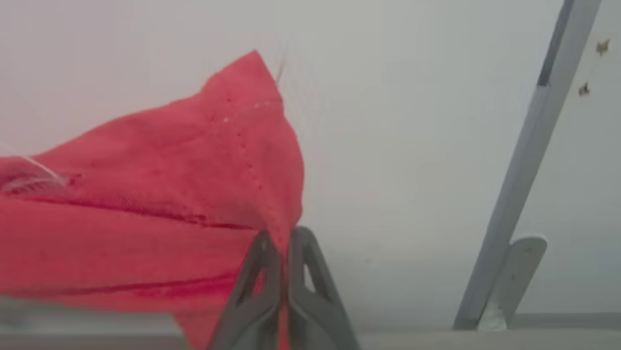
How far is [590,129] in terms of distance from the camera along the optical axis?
1.267 ft

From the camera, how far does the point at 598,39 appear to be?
33.9 cm

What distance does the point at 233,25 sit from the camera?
0.928 ft

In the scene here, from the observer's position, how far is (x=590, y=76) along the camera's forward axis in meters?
0.356

